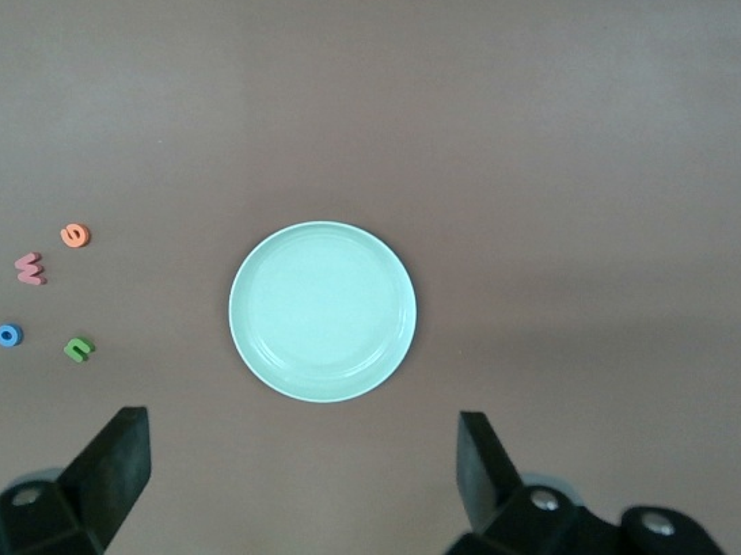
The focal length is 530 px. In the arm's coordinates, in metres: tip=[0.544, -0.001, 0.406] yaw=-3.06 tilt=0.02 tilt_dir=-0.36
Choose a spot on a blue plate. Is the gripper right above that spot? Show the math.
Blue plate: at (322, 311)
Spot straight below the gripper: (336, 246)
Gap right in the picture ≈ -0.017 m
Gap up in the picture ≈ -0.072 m
Picture right, in the arm's axes = (cos(yaw), sin(yaw)) = (cos(-3.06), sin(-3.06)) = (-0.997, -0.082)
Picture up, in the arm's axes = (-sin(yaw), cos(yaw)) = (0.082, -0.997)
Move = gap right × picture right + gap up × picture up = -0.017 × (-0.997, -0.082) + (-0.072) × (0.082, -0.997) = (0.011, 0.073) m
Target = tip + move = (0.544, -0.001) + (0.011, 0.073) = (0.555, 0.072) m
Length of the move = √(0.011² + 0.073²) = 0.074 m
Lined up (within 0.02 m)? 0.074 ≥ 0.02, so no
